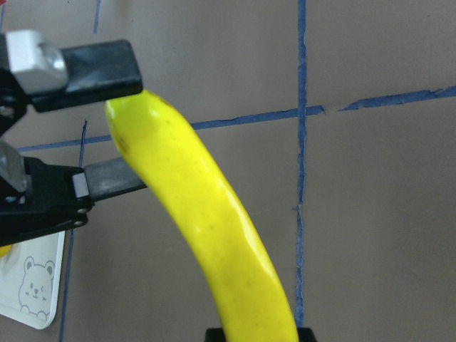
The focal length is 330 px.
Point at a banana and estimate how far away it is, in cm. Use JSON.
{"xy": [155, 140], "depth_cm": 11.3}
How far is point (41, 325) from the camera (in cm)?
56.1
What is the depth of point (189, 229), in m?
0.110
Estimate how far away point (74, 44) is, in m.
0.639
